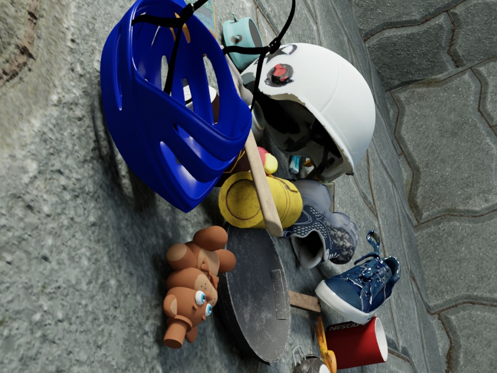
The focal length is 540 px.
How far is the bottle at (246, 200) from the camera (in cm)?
73.4
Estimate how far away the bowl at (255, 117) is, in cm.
85.5
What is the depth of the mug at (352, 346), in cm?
105.4
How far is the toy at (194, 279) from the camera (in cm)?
57.3
